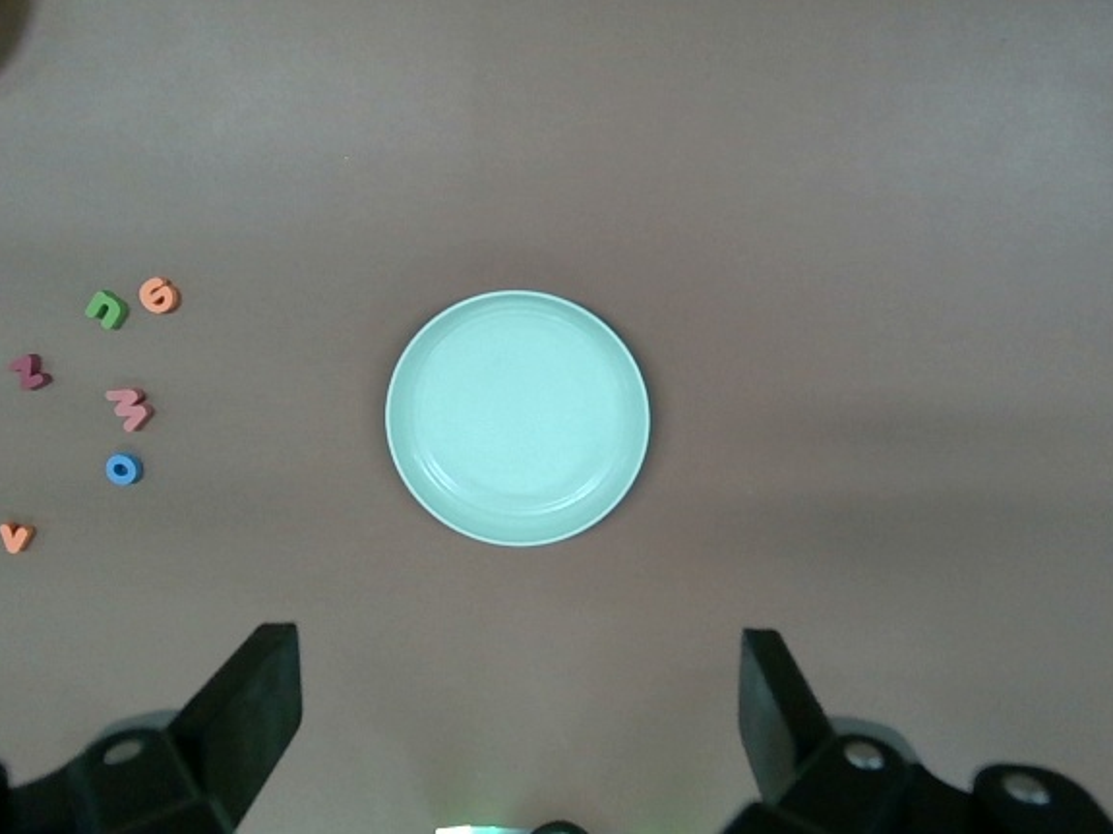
Determine whether the blue plate at pixel 517,403 is narrower than 100 mm. Answer yes or no.
Answer: no
